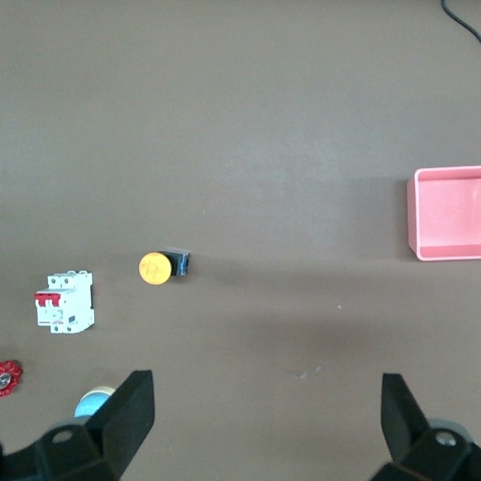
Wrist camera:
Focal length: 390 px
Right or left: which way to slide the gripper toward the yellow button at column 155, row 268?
From what I can see, left.
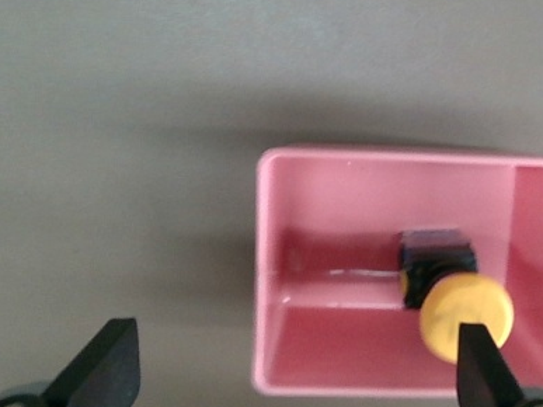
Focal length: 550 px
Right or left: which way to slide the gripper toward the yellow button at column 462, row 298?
From what I can see, right.
